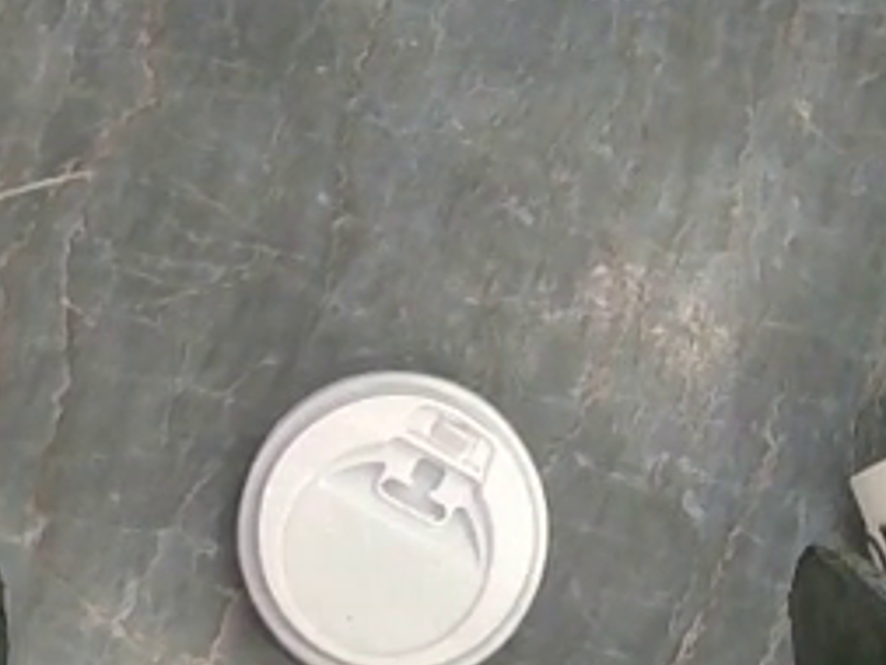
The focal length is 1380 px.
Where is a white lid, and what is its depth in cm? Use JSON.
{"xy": [393, 502], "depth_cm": 38.8}
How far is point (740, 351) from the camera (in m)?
0.417
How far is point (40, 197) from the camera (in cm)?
40.9
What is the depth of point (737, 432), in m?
0.415
